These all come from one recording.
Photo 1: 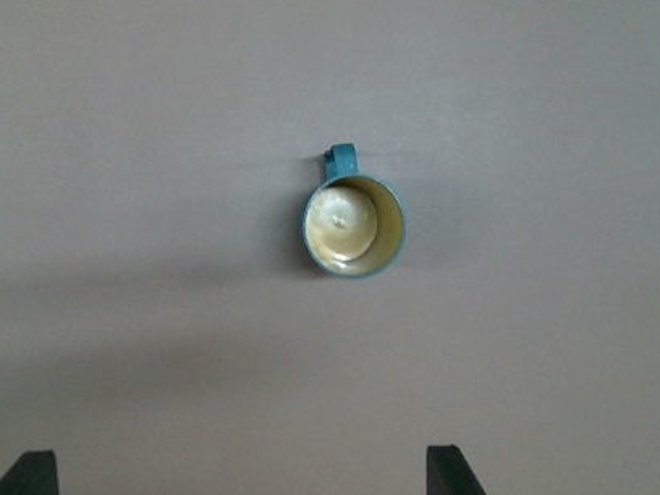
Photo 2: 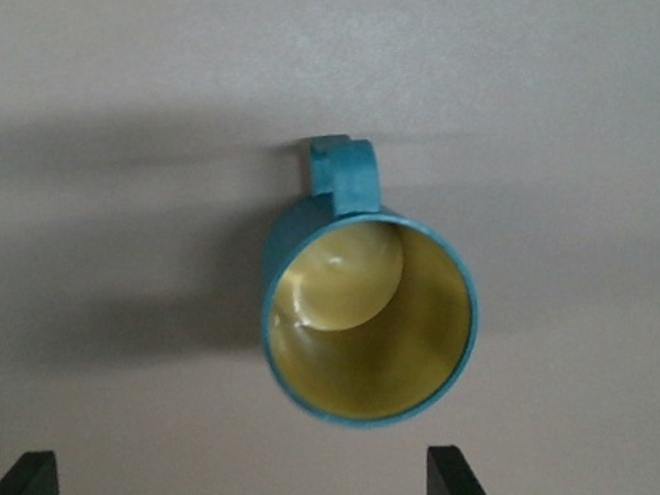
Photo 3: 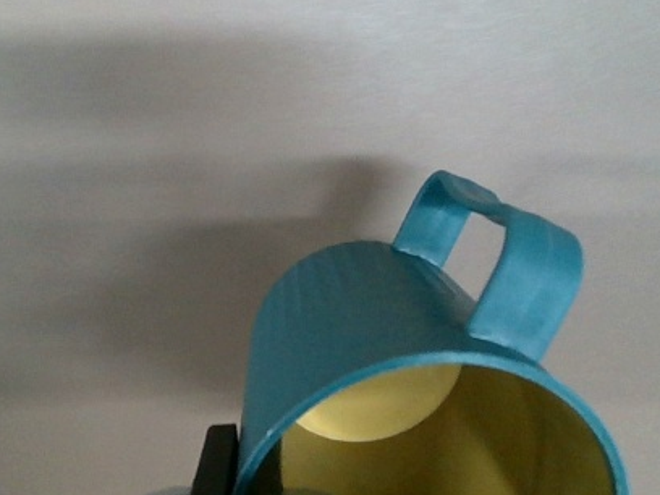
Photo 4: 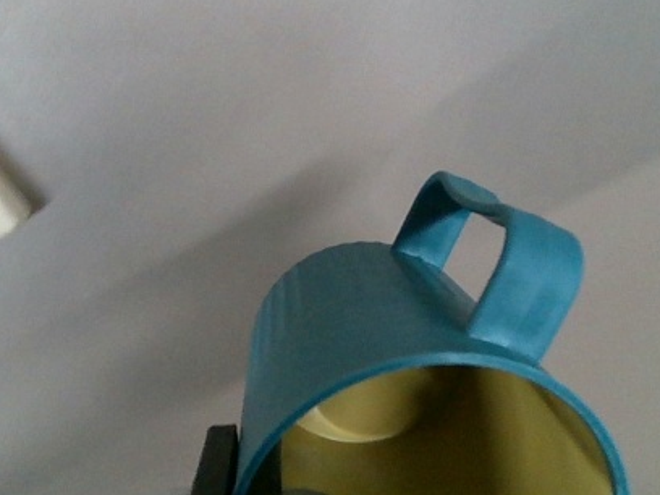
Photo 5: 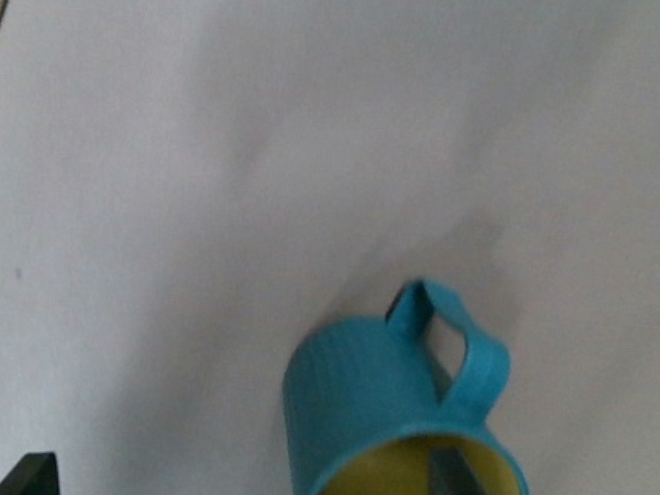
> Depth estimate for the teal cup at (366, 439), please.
209 millimetres.
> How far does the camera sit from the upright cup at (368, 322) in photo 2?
324 millimetres.
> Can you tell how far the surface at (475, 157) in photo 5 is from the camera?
281 millimetres.
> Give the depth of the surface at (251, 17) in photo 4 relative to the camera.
270 millimetres.
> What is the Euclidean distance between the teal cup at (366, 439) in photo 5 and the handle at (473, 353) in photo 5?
46 millimetres.
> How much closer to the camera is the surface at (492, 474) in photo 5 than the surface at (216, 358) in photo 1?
352 millimetres.
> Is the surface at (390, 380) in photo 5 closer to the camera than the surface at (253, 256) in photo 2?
Yes.
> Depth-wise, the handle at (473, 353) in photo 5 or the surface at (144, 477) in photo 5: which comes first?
The handle at (473, 353) in photo 5.
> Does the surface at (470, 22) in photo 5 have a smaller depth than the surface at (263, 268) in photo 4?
Yes.
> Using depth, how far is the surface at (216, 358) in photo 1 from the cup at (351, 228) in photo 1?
175 millimetres.
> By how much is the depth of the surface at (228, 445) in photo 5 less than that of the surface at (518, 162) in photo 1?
297 millimetres.
